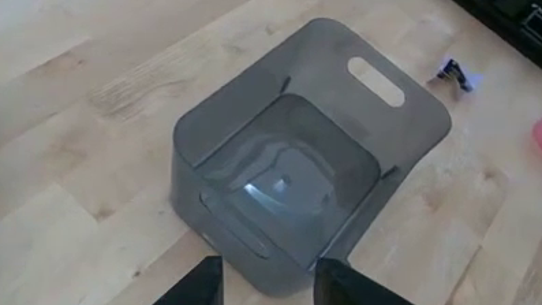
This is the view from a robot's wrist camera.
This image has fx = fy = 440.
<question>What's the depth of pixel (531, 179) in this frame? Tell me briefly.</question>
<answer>484 mm from the camera.</answer>
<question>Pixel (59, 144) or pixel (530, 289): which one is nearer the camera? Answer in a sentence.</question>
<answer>That's pixel (59, 144).</answer>
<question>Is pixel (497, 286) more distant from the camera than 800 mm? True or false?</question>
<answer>False</answer>
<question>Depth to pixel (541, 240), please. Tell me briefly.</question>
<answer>Maybe 442 mm.</answer>
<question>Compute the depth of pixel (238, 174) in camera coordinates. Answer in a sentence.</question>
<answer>I'd estimate 365 mm.</answer>
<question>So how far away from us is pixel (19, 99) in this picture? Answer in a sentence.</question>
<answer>Its depth is about 335 mm.</answer>
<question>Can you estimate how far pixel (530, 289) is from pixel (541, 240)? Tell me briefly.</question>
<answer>Looks like 59 mm.</answer>
